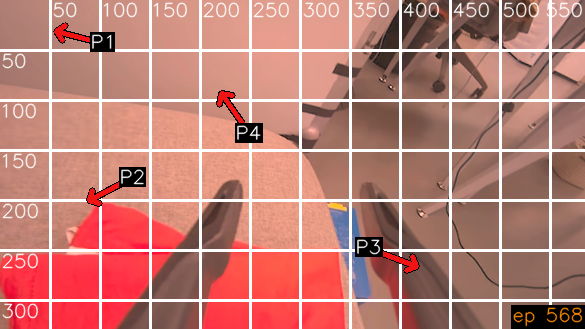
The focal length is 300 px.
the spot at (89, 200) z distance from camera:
22.7 centimeters
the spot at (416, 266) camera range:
7.5 centimeters
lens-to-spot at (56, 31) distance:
38.1 centimeters
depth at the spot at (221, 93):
49.9 centimeters
